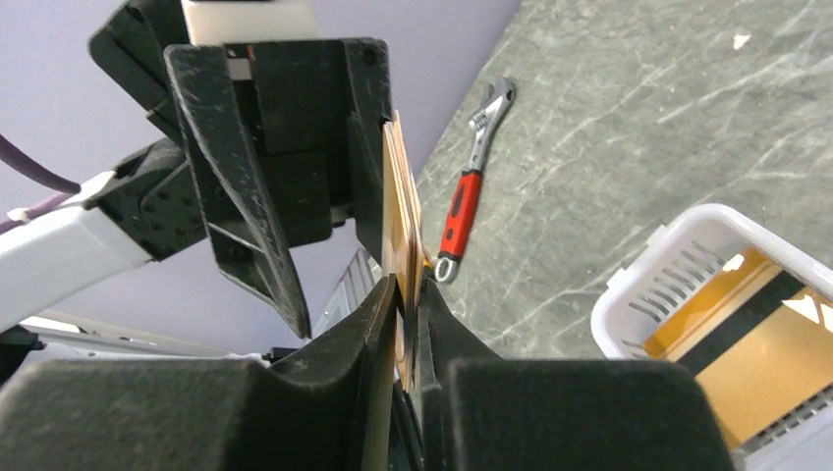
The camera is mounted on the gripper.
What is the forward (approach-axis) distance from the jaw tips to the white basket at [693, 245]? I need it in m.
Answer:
Around 0.072 m.
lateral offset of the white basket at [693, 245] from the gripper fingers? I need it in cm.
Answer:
16.2 cm right.
